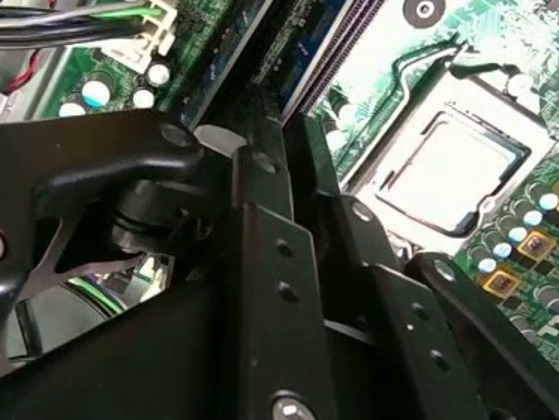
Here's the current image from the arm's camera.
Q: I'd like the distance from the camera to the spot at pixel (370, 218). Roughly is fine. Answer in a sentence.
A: The range from the camera to the spot at pixel (370, 218) is 0.13m.
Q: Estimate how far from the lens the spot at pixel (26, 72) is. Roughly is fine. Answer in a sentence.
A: The spot at pixel (26, 72) lies at roughly 0.17m from the camera.
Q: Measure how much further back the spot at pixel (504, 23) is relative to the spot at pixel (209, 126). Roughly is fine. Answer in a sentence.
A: The depth of the spot at pixel (504, 23) exceeds that of the spot at pixel (209, 126) by 0.04m.
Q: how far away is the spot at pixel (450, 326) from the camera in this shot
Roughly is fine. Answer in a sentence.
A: Along the camera's viewing axis, the spot at pixel (450, 326) is 0.12m out.
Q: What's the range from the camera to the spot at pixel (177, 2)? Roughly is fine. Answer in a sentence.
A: The z-distance from the camera to the spot at pixel (177, 2) is 0.15m.
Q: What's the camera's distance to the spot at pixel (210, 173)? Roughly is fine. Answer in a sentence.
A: By my estimate, the spot at pixel (210, 173) is 0.12m from the camera.
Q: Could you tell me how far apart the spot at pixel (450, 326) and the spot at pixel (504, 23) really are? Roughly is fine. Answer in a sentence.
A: The direct distance between the spot at pixel (450, 326) and the spot at pixel (504, 23) works out to 0.10m.
